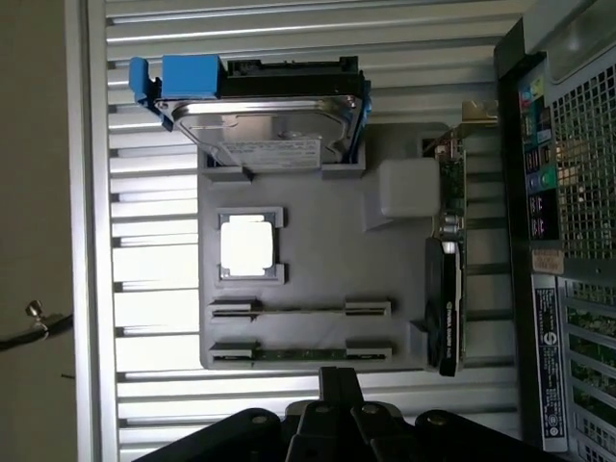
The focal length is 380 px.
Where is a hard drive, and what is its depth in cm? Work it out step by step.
Pixel: (260, 117)
Endpoints: (153, 112), (367, 115)
Span in pixels = sqrt((367 - 153)^2 + (115 - 112)^2) = 214 px
True span: about 11.0 cm
Depth = focal length * true span / span in pixels = 380 * 11.0 / 214 = 19.5 cm
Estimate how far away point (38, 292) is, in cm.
125.7
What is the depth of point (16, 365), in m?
1.27
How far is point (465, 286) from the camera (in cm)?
24.3
